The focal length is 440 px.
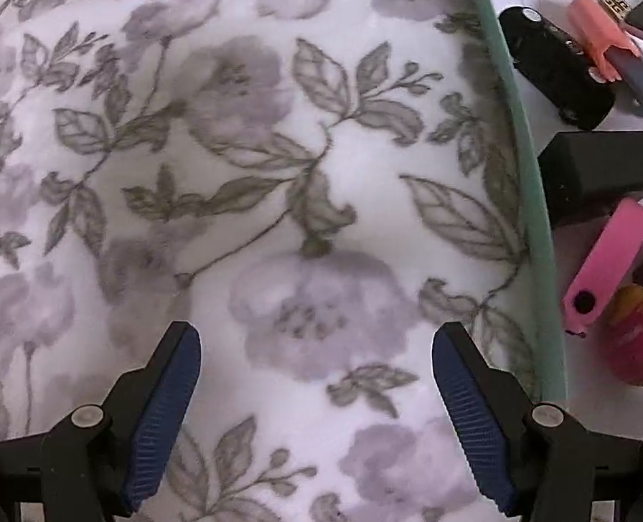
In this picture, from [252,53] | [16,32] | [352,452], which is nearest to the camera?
[352,452]

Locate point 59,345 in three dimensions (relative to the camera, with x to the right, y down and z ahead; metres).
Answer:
(-0.133, 0.046, 0.195)

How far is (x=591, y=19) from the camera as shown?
0.537ft

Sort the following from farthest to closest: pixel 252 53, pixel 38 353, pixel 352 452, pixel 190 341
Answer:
1. pixel 252 53
2. pixel 38 353
3. pixel 352 452
4. pixel 190 341

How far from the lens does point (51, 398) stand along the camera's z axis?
0.188m

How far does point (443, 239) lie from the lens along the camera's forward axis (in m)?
0.190

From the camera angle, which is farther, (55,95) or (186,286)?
(55,95)

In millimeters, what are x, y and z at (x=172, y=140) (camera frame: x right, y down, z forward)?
(-78, -62, 215)

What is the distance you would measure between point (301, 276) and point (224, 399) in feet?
0.210

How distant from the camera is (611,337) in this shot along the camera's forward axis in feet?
0.497

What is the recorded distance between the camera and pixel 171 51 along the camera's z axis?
230 millimetres

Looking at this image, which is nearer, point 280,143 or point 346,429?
point 346,429

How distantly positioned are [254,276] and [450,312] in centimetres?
8.7

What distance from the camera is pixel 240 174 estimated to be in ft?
0.676

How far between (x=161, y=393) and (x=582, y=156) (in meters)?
0.161

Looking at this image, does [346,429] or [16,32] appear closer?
[346,429]

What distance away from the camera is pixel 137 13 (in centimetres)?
24.2

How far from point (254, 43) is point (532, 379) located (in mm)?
223

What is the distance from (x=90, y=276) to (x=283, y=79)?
5.63 inches

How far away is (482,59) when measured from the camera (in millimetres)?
208

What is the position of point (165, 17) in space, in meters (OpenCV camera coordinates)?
(-0.100, -0.154, 0.238)

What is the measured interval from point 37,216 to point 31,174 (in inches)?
1.21

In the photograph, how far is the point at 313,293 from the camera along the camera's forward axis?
19.0cm
